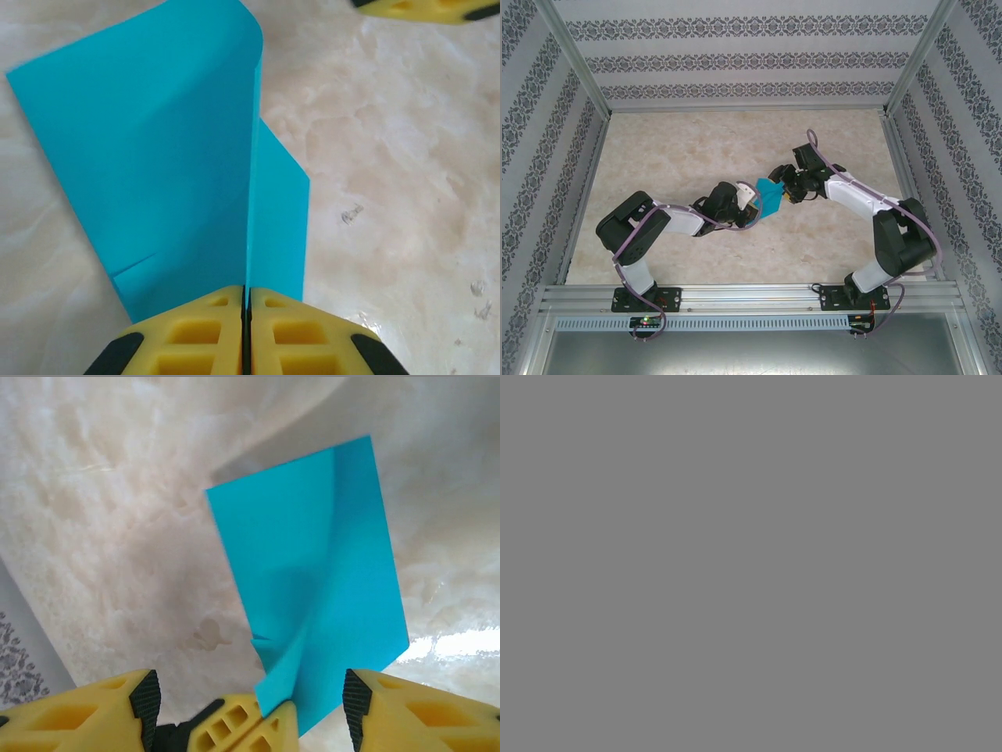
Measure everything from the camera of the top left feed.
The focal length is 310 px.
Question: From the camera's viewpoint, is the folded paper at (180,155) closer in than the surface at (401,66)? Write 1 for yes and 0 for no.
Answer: 1

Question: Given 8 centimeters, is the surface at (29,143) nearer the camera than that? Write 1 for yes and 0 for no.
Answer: 0

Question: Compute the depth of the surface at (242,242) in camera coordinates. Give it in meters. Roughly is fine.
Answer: approximately 0.13 meters

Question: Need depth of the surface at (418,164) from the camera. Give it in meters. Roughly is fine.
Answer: approximately 0.17 meters

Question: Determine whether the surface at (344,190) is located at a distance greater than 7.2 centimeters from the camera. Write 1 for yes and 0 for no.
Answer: 1

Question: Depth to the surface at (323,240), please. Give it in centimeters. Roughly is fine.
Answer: approximately 14 centimeters

